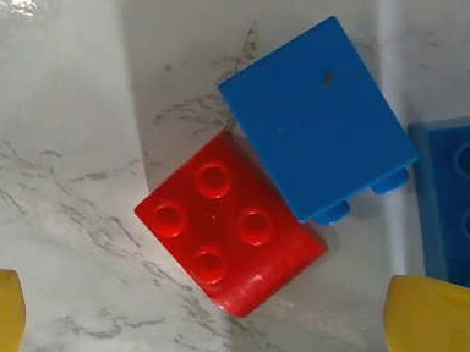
Q1. Seen from the reverse side of a transparent slide of this photo, which side of the blue lego @ (315, 115) is the red lego @ (233, 225) on: right or left?
A1. Right.

Q2. In a mirrored, selfie-style preview of this shot, which way from the red lego @ (233, 225) is the blue lego @ (315, 115): right or left?
A2. Left.

